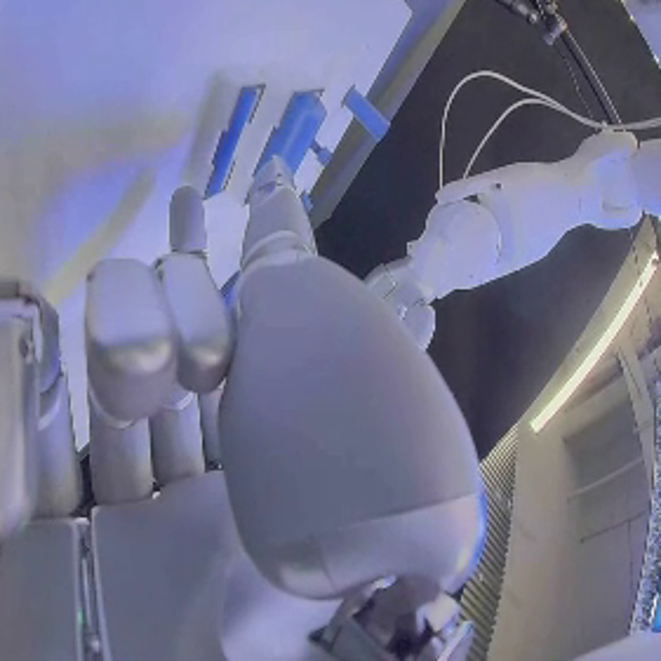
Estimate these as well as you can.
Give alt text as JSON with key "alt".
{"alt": "Close view of a pale robot hand near blue pieces on a white surface, with another robot arm to the right"}
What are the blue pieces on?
A white surface
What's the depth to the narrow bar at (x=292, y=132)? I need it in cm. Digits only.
15.0
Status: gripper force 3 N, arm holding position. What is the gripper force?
The gripper force is 3 N.
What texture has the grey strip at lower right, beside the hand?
Ridged, with parallel lines
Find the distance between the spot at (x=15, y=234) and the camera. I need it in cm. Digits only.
6.4
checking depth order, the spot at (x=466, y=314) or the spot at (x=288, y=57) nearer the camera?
spot at (x=288, y=57)
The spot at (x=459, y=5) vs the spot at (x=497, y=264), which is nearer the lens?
spot at (x=497, y=264)
